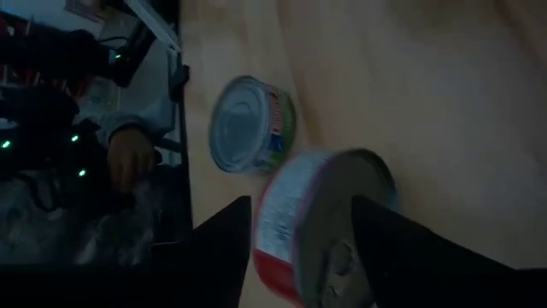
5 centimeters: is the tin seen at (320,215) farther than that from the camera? yes
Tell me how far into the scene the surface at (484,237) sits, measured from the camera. 13.0 centimeters
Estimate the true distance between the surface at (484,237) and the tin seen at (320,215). 8.4 centimeters
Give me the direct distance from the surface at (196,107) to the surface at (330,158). 28.8 centimeters
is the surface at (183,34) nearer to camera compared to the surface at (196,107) no
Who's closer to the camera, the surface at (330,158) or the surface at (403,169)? the surface at (330,158)
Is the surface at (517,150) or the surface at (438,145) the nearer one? the surface at (517,150)
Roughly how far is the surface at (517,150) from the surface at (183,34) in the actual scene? 44.9 centimeters
